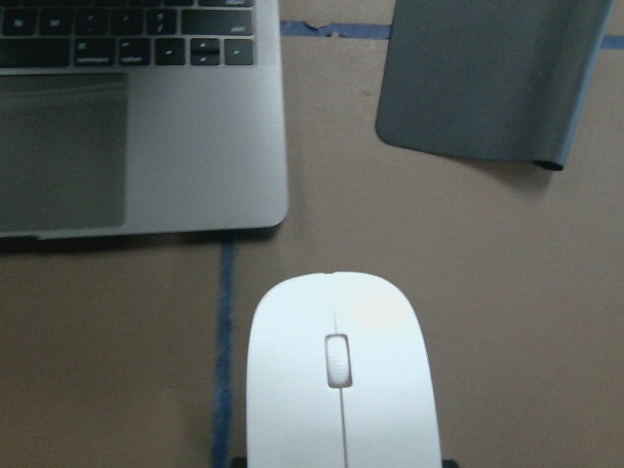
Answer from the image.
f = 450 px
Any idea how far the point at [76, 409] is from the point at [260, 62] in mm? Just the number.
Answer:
206
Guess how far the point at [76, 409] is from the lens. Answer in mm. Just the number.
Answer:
217
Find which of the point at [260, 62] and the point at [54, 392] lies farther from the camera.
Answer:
point at [260, 62]
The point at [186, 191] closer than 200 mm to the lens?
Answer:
no
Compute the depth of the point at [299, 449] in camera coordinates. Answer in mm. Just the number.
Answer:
126
